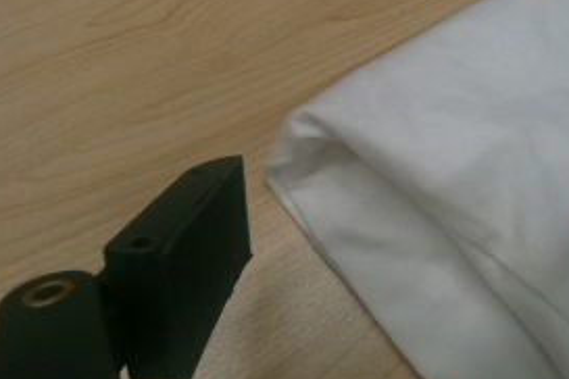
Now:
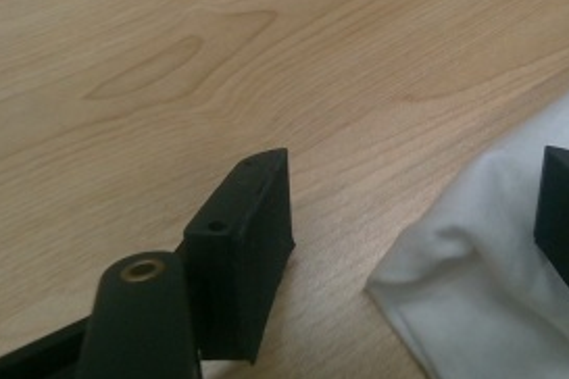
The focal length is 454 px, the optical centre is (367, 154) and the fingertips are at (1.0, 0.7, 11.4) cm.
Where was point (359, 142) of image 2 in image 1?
[295, 49]
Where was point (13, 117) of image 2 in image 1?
[32, 40]
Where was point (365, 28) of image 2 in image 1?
out of view
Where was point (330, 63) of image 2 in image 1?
out of view
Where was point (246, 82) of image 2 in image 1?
[209, 11]
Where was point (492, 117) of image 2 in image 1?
[400, 30]
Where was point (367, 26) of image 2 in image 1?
out of view
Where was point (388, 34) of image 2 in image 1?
out of view
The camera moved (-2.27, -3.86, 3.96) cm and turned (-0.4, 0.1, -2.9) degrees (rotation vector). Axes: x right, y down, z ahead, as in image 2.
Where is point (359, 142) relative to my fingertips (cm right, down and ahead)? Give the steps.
Same point in image 1: (295, 49)
Lens distortion: small
Without the rotation = (295, 49) rotated by (0.4, -0.1, 2.9) degrees = (300, 42)
Shift in y = 42 - 142 = -100 px
Pixels from centre = 42 - 154 = -112 px
Depth = (focal length * move down - pixels from centre * move ahead) / shift = (454 * (-3.86) - (-112) * 3.96) / (-100) = (-1752.44 - (-443.52)) / (-100) = -1308.92 / (-100) = 13.1 cm
Right of the camera = (x - centre x) * depth / focal length = (359 - 367) * 13.1 / 454 = -0.2 cm
Down from the camera = (y - centre y) * depth / focal length = (142 - 154) * 13.1 / 454 = -0.3 cm
From the fingertips = (right, down, depth) - fingertips = (-0.2, -0.3, 13.1) - (1.0, 0.7, 11.4) = (-1.2, -1.0, 1.7) cm
If I closed now, would that point be between the fingertips? no
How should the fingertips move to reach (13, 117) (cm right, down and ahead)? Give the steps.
Same point in image 1: (32, 40)
Lens distortion: small
Without the rotation = (32, 40) rotated by (0.4, -0.1, 2.9) degrees = (36, 20)
Shift in y = 20 - 117 = -97 px
Pixels from centre = 20 - 154 = -134 px
Depth = (focal length * move down - pixels from centre * move ahead) / shift = (454 * (-3.86) - (-134) * 3.96) / (-97) = (-1752.44 - (-530.64)) / (-97) = -1221.8 / (-97) = 12.6 cm
Right of the camera: about -10.0 cm
Down from the camera: about -1.0 cm
From the fingertips = (right, down, depth) - fingertips = (-10.0, -1.0, 12.6) - (1.0, 0.7, 11.4) = (-11.0, -1.7, 1.2) cm
If I closed now, would that point be between the fingertips? no
